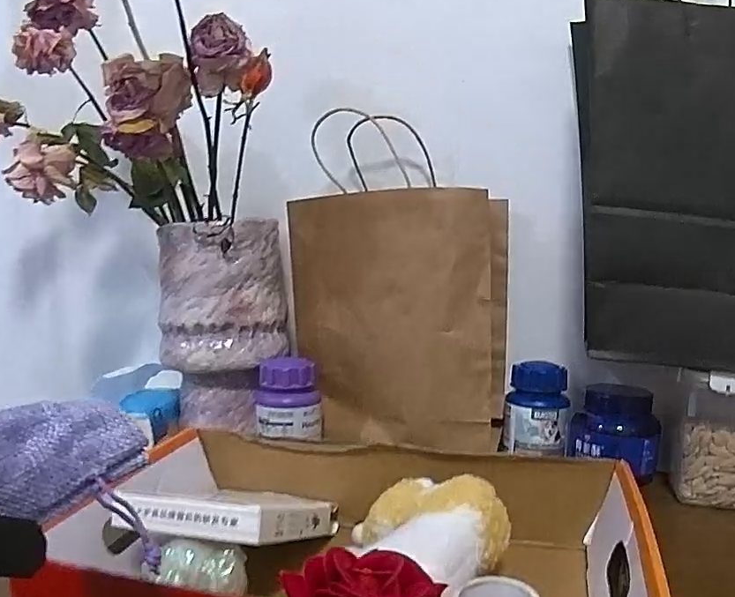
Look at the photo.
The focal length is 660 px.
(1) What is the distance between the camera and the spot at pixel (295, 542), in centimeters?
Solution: 42.7
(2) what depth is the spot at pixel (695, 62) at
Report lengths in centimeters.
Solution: 48.7
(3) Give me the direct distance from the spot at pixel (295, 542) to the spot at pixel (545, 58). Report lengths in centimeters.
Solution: 51.5
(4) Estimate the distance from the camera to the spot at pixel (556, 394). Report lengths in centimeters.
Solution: 59.3
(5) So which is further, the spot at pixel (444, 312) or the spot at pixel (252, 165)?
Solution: spot at pixel (252, 165)
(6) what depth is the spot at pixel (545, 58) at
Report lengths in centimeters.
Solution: 62.2
